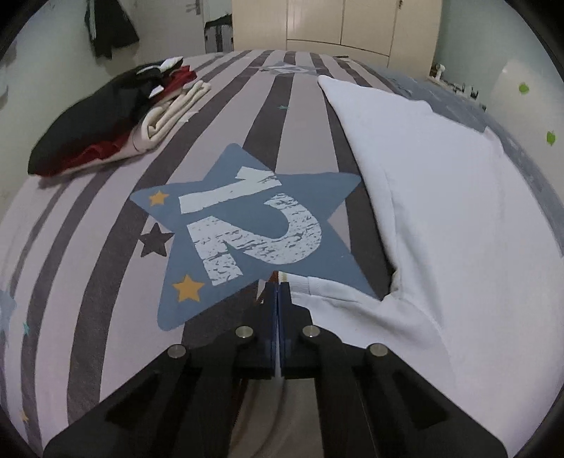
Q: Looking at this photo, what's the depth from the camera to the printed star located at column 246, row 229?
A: around 154 mm
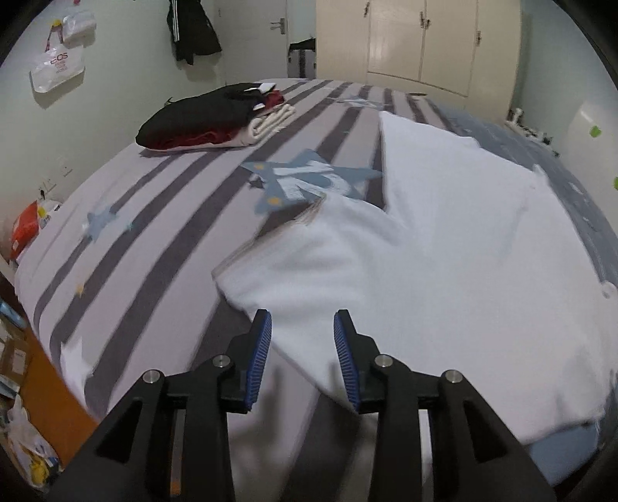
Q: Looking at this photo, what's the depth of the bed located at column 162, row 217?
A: around 278 mm
